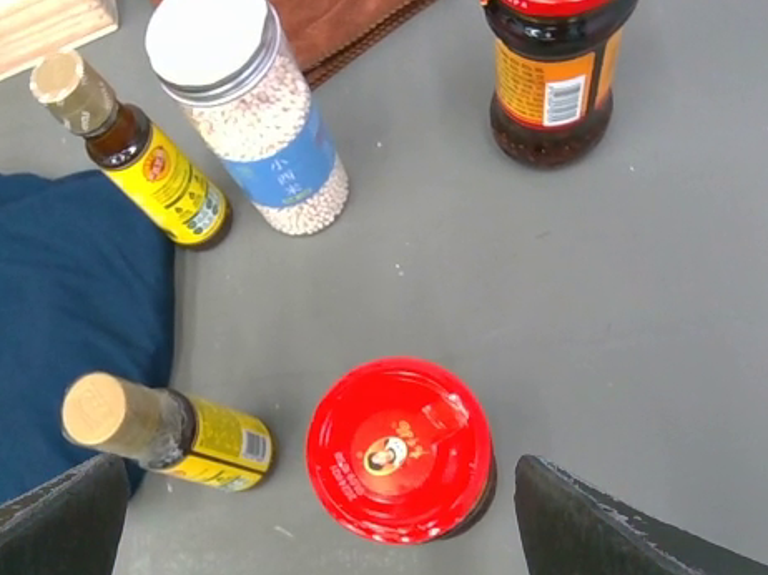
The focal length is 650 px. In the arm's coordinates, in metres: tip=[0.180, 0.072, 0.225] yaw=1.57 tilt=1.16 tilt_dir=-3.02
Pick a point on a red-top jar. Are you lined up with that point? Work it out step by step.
Red-top jar: pixel (399, 457)
Where the gripper would land if it went straight down: (385, 501)
Error right in the picture ≈ 0.005 m
Error up in the picture ≈ 0.014 m
Picture right, in the arm's axes = (cos(yaw), sin(yaw)) = (cos(1.57), sin(1.57)) = (0.001, 1.000)
Picture up, in the arm's axes = (-sin(yaw), cos(yaw)) = (-1.000, 0.001)
Move = error right × picture right + error up × picture up = 0.005 × (0.001, 1.000) + 0.014 × (-1.000, 0.001) = (-0.014, 0.005) m
New position = tip + move = (0.180, 0.072) + (-0.014, 0.005) = (0.166, 0.077) m
Distance to move = √((-0.014)² + 0.005²) = 0.015 m
Lined up (within 0.02 m)? 0.015 < 0.02, so yes
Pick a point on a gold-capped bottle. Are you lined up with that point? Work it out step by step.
Gold-capped bottle: pixel (130, 150)
Where the gripper would land if it went straight down: (385, 501)
Error right in the picture ≈ -0.131 m
Error up in the picture ≈ 0.177 m
Picture right, in the arm's axes = (cos(yaw), sin(yaw)) = (cos(1.57), sin(1.57)) = (0.001, 1.000)
Picture up, in the arm's axes = (-sin(yaw), cos(yaw)) = (-1.000, 0.001)
Move = error right × picture right + error up × picture up = -0.131 × (0.001, 1.000) + 0.177 × (-1.000, 0.001) = (-0.177, -0.131) m
New position = tip + move = (0.180, 0.072) + (-0.177, -0.131) = (0.003, -0.059) m
Distance to move = √((-0.177)² + (-0.131)²) = 0.220 m
Lined up (within 0.02 m)? 0.220 ≥ 0.02, so no
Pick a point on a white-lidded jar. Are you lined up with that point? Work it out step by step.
White-lidded jar: pixel (215, 44)
Where the gripper would land if it went straight down: (385, 501)
Error right in the picture ≈ -0.066 m
Error up in the picture ≈ 0.189 m
Picture right, in the arm's axes = (cos(yaw), sin(yaw)) = (cos(1.57), sin(1.57)) = (0.001, 1.000)
Picture up, in the arm's axes = (-sin(yaw), cos(yaw)) = (-1.000, 0.001)
Move = error right × picture right + error up × picture up = -0.066 × (0.001, 1.000) + 0.189 × (-1.000, 0.001) = (-0.189, -0.066) m
New position = tip + move = (0.180, 0.072) + (-0.189, -0.066) = (-0.009, 0.006) m
Distance to move = √((-0.189)² + (-0.066)²) = 0.200 m
Lined up (within 0.02 m)? 0.200 ≥ 0.02, so no
